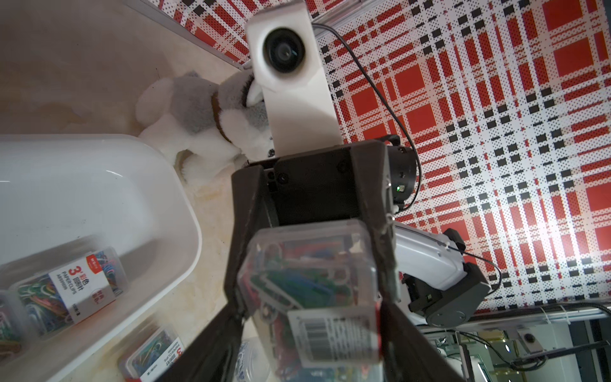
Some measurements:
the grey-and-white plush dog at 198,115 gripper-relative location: 6 in to the left, 2 in up and 10 in forward
